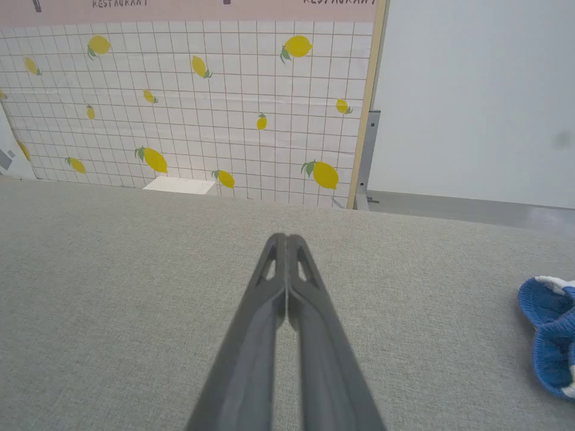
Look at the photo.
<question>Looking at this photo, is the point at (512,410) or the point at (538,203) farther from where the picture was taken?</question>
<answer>the point at (538,203)</answer>
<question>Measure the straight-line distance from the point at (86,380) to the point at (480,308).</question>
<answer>33.6 centimetres</answer>
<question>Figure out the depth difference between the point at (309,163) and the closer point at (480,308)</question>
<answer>62.3 centimetres</answer>
